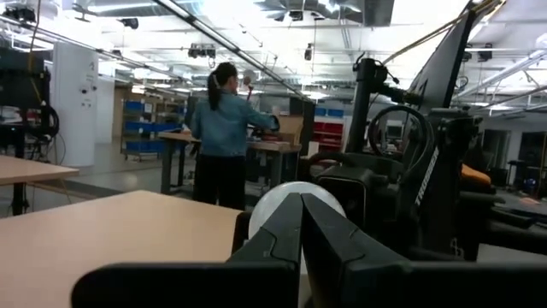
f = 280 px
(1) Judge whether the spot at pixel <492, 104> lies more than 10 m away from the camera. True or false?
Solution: False.
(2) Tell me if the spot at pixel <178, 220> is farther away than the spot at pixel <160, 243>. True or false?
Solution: True.
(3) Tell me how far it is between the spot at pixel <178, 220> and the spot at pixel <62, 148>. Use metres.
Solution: 3.90 m.
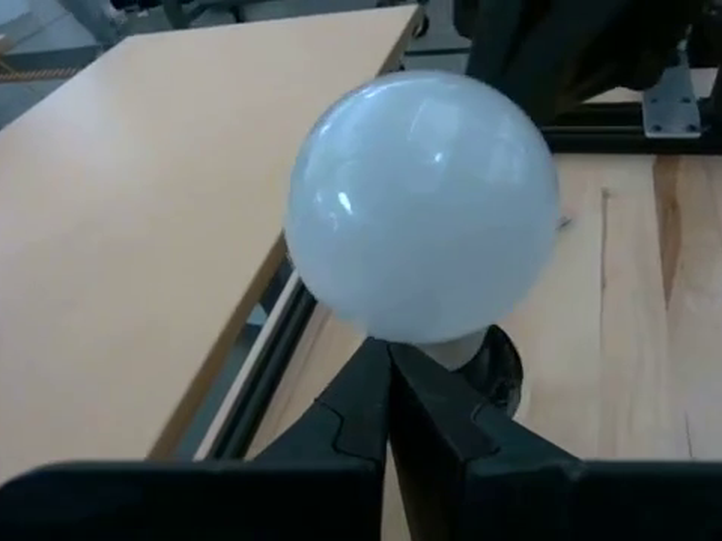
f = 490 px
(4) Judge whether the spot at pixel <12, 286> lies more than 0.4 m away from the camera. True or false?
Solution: True.
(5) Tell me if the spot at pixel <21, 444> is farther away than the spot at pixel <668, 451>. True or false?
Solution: True.
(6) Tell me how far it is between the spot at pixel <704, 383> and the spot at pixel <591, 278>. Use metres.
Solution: 0.11 m.
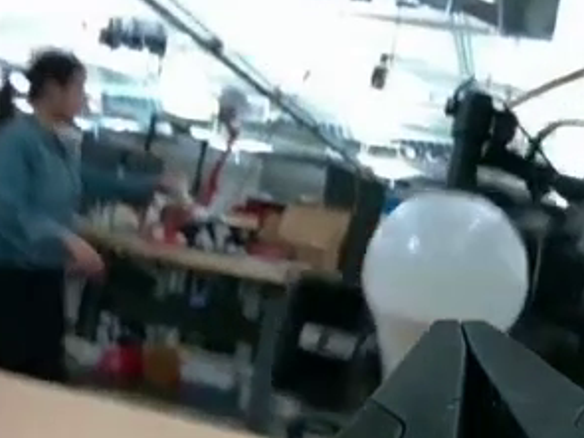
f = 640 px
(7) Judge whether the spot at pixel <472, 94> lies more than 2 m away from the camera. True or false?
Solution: False.
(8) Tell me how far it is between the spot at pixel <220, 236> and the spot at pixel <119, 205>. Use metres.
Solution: 0.59 m.
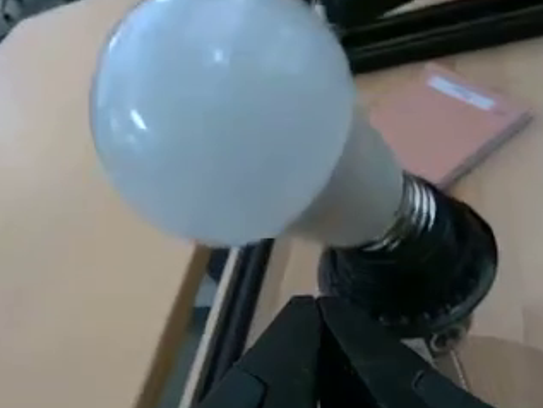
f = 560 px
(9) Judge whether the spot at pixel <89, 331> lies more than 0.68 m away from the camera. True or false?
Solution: False.
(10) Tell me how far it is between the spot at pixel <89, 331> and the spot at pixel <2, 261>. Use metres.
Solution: 0.20 m.
